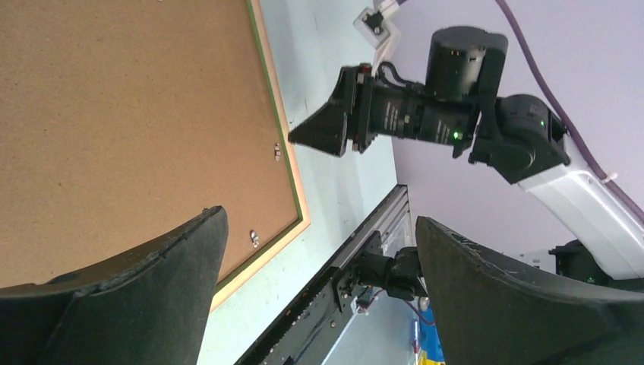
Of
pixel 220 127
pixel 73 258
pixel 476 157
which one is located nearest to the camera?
pixel 73 258

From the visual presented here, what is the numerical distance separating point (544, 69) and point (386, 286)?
518 mm

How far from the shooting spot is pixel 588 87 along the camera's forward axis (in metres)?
0.61

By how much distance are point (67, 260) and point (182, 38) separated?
22.5cm

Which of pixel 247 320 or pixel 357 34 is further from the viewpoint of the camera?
pixel 357 34

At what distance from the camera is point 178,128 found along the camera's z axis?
1.061 ft

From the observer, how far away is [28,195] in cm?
23.1

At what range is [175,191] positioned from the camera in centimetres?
32.4

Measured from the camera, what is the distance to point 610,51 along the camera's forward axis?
22.59 inches

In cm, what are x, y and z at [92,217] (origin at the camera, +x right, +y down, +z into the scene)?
(-18.8, 2.7, 26.3)

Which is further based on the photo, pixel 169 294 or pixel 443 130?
pixel 443 130

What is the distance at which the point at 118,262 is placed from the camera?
0.09m

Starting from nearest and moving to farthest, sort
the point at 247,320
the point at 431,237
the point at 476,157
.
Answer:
1. the point at 431,237
2. the point at 476,157
3. the point at 247,320

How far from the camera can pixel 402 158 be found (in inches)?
34.28

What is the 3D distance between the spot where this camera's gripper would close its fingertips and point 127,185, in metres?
0.22

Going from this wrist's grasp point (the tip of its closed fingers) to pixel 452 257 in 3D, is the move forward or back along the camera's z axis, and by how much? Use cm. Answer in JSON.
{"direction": "back", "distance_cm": 4.1}

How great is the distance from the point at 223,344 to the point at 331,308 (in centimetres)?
24.0

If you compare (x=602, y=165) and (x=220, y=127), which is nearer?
(x=220, y=127)

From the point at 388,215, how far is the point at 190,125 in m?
0.56

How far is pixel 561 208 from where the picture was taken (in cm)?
34.8

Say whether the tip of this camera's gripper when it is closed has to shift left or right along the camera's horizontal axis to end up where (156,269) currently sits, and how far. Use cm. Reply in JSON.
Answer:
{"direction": "left", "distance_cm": 4.3}

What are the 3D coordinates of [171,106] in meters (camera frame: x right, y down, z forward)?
(-0.149, -0.075, 0.317)

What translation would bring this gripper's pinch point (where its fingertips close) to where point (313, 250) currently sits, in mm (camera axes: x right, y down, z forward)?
(-16, 92, 393)

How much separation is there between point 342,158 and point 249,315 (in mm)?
318

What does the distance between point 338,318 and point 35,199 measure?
19.71 inches

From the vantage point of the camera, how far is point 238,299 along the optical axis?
1.336 feet

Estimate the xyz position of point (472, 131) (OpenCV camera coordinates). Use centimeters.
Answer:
(15.7, -5.5, 34.2)
